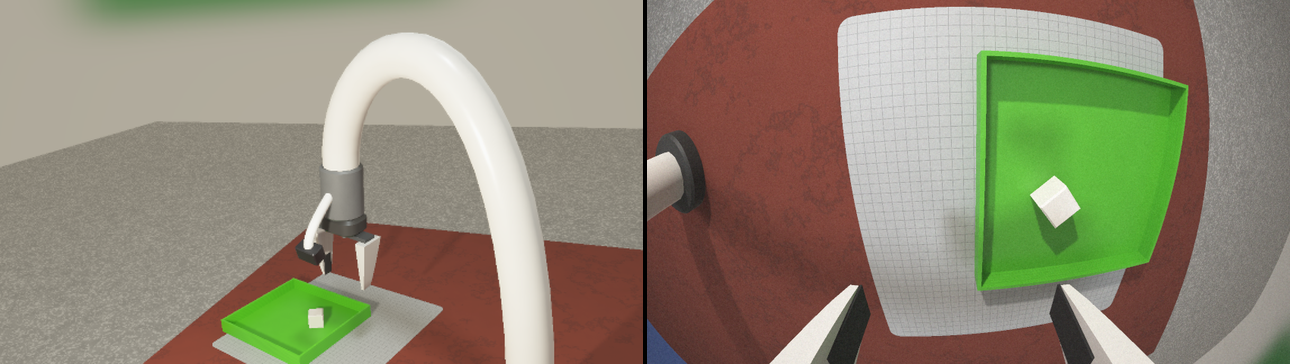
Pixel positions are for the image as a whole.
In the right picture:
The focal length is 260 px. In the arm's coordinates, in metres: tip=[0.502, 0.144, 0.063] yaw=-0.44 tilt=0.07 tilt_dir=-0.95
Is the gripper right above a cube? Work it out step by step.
Cube: pixel (1055, 201)
Going straight down, the gripper lands at: (950, 190)
Gap right in the picture ≈ 0.072 m
Gap up in the picture ≈ 0.001 m
Picture right, in the arm's axes = (cos(yaw), sin(yaw)) = (cos(-0.44), sin(-0.44)) = (0.905, -0.426)
Picture up, in the arm's axes = (-sin(yaw), cos(yaw)) = (0.426, 0.905)
Move = gap right × picture right + gap up × picture up = 0.072 × (0.905, -0.426) + 0.001 × (0.426, 0.905) = (0.066, -0.030) m
Target = tip + move = (0.502, 0.144) + (0.066, -0.030) = (0.568, 0.114) m
Distance to move = √(0.066² + (-0.030)²) = 0.072 m
Lined up (within 0.02 m)? 0.072 ≥ 0.02, so no
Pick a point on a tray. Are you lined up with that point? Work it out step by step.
Tray: pixel (1079, 146)
Going straight down, the gripper lands at: (950, 190)
Gap right in the picture ≈ 0.101 m
Gap up in the picture ≈ 0.035 m
Picture right, in the arm's axes = (cos(yaw), sin(yaw)) = (cos(-0.44), sin(-0.44)) = (0.905, -0.426)
Picture up, in the arm's axes = (-sin(yaw), cos(yaw)) = (0.426, 0.905)
Move = gap right × picture right + gap up × picture up = 0.101 × (0.905, -0.426) + 0.035 × (0.426, 0.905) = (0.106, -0.011) m
Target = tip + move = (0.502, 0.144) + (0.106, -0.011) = (0.608, 0.133) m
Distance to move = √(0.106² + (-0.011)²) = 0.107 m
Lined up (within 0.02 m)? 0.107 ≥ 0.02, so no
